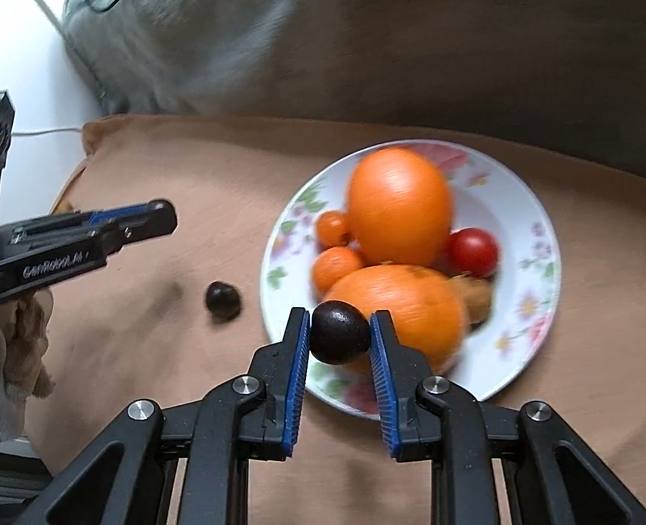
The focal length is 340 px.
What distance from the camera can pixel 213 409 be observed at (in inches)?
2.70

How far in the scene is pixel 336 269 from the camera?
0.196 meters

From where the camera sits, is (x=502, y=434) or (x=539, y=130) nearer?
(x=502, y=434)

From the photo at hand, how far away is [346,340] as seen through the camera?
0.118m

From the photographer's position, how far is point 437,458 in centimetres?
6.4

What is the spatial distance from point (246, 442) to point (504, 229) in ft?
0.620

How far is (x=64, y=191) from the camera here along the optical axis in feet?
1.338

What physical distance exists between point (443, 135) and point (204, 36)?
8.23 inches

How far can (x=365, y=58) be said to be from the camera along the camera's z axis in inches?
7.46

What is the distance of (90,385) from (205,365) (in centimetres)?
14.8

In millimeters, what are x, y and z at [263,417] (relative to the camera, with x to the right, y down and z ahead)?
(-14, 35, 72)

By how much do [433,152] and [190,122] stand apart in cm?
29.0

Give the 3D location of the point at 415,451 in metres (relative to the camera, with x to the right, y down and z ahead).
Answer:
(0.020, 0.042, 0.065)

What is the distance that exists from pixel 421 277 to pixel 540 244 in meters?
0.086

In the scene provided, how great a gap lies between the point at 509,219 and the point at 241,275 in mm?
194

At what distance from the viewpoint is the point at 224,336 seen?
0.243 meters

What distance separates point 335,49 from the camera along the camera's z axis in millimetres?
188

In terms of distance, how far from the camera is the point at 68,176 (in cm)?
41.1

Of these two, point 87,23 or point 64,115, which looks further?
point 64,115

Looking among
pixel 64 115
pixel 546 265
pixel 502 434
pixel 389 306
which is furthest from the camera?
pixel 64 115

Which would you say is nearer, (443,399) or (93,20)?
(443,399)

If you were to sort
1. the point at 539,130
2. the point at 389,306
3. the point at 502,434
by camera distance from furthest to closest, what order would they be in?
the point at 539,130 → the point at 389,306 → the point at 502,434

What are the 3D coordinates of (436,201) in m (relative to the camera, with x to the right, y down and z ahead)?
(0.060, -0.032, 0.172)
